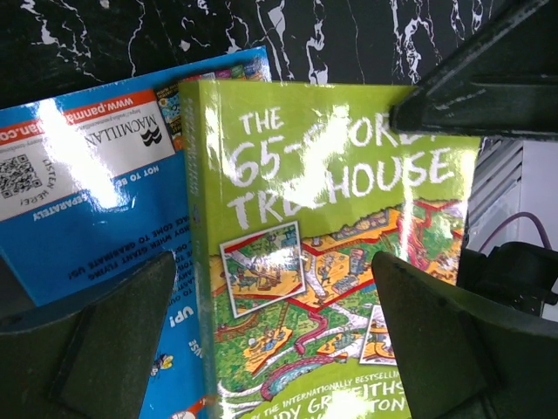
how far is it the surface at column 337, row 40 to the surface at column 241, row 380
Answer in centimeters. 27.7 centimeters.
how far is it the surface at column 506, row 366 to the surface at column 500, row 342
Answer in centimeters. 0.4 centimeters.
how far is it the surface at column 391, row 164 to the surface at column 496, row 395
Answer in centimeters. 11.0 centimeters.
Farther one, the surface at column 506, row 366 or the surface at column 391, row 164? The surface at column 391, row 164.
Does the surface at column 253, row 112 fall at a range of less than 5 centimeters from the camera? No.
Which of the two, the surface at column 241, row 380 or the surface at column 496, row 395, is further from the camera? The surface at column 241, row 380.
